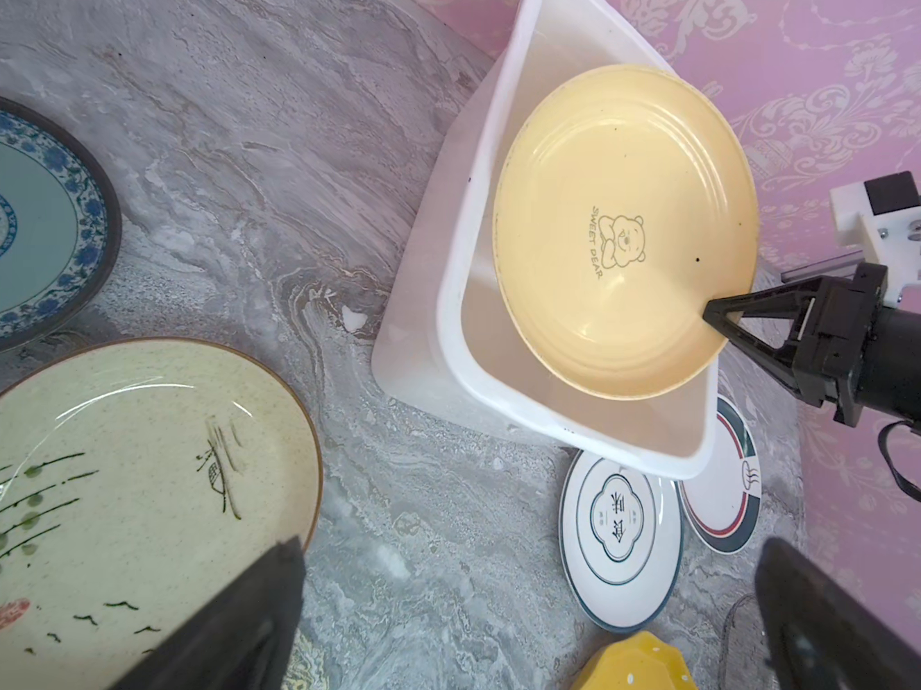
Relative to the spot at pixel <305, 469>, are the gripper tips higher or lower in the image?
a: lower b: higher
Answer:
a: lower
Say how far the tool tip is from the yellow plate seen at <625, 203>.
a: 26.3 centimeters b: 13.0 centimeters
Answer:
a: 26.3 centimeters
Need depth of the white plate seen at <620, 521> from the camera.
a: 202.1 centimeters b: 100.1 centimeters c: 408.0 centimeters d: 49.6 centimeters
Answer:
d: 49.6 centimeters
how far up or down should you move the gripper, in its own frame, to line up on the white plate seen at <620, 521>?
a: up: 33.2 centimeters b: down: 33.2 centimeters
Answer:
b: down: 33.2 centimeters
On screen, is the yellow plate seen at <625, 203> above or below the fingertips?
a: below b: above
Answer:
b: above
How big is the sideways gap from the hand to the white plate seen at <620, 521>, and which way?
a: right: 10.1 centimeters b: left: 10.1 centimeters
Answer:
a: right: 10.1 centimeters
